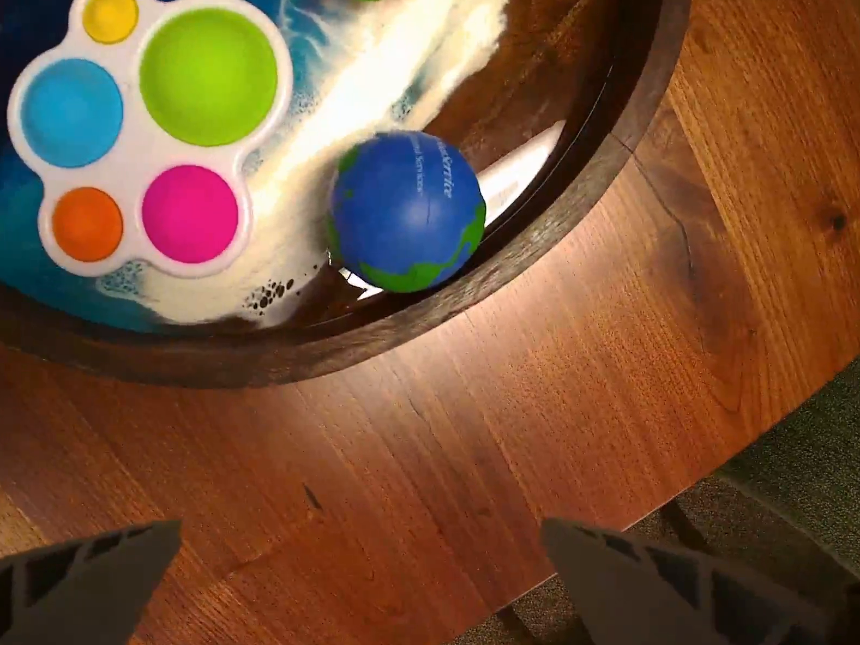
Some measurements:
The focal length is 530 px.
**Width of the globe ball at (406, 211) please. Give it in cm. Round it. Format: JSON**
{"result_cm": 6}

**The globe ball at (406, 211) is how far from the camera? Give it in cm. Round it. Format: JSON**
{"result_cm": 19}

